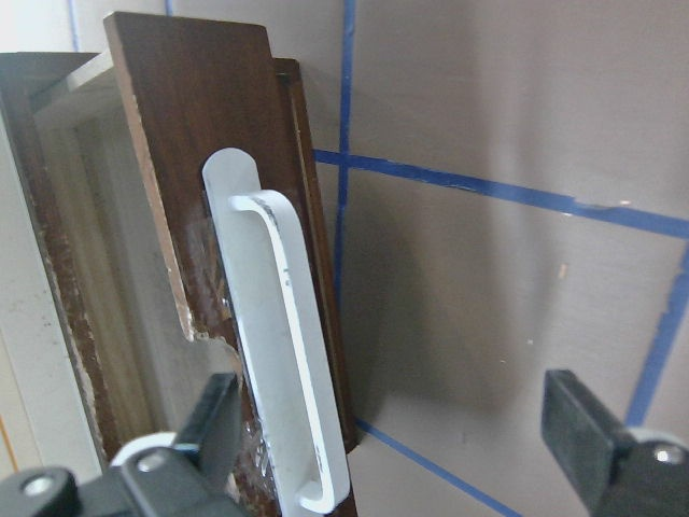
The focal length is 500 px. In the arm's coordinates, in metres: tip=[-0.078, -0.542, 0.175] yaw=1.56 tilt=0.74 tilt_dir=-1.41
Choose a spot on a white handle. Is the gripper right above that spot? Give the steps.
White handle: pixel (256, 221)
Spot straight below the gripper: (590, 248)
Gap right in the image ≈ -0.102 m
Gap up in the image ≈ 0.029 m
Image right, in the arm's axes = (cos(yaw), sin(yaw)) = (cos(1.56), sin(1.56)) = (0.011, 1.000)
Image up, in the arm's axes = (-sin(yaw), cos(yaw)) = (-1.000, 0.011)
Move = gap right × image right + gap up × image up = -0.102 × (0.011, 1.000) + 0.029 × (-1.000, 0.011) = (-0.030, -0.102) m
Target = tip + move = (-0.078, -0.542) + (-0.030, -0.102) = (-0.108, -0.644) m
Length of the move = √((-0.030)² + (-0.102)²) = 0.106 m
Lined up (within 0.02 m)? 0.106 ≥ 0.02, so no
